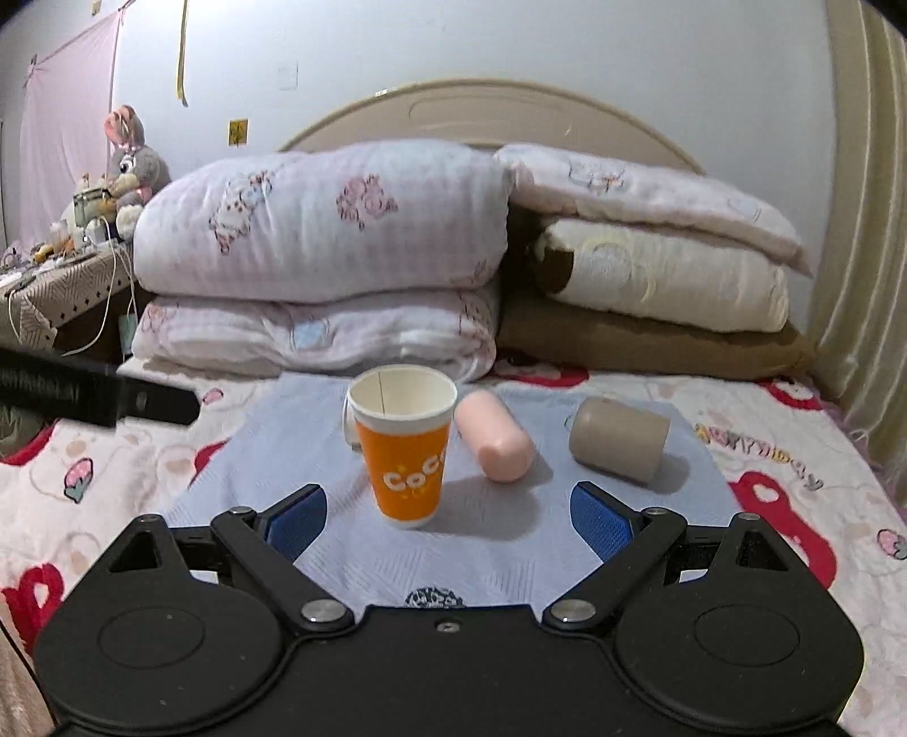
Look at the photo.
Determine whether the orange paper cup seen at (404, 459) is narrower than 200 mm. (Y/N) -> Y
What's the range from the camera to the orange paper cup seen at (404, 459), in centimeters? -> It's about 33.1 cm away.
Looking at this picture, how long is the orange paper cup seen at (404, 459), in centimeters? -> Around 13.7 cm, longest side.
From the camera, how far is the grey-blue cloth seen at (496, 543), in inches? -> Around 14.5 in.
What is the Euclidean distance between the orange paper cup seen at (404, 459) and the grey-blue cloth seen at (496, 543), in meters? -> roughly 0.122 m
